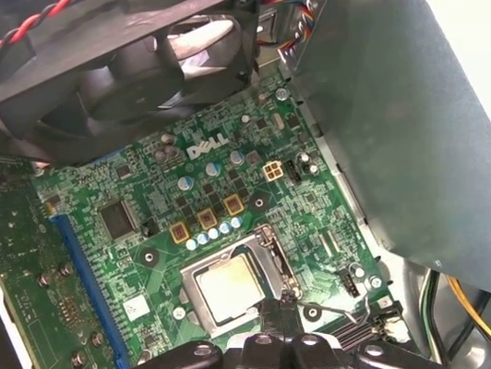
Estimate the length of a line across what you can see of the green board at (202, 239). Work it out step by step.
Physical size: about 15.9 cm
Opposite edges: (99, 283), (336, 184)
Size in pixels = sqrt((336 - 99)^2 + (283 - 184)^2) = 257 px
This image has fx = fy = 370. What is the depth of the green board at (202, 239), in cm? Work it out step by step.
Distance from the camera = focal length * physical size / size in pixels = 370 * 15.9 / 257 = 22.9 cm
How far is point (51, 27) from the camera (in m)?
0.09
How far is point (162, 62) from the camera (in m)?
0.12
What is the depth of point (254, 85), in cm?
23.5
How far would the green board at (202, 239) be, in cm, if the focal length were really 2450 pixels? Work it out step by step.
Distance from the camera = focal length * physical size / size in pixels = 2450 * 15.9 / 257 = 151.6 cm
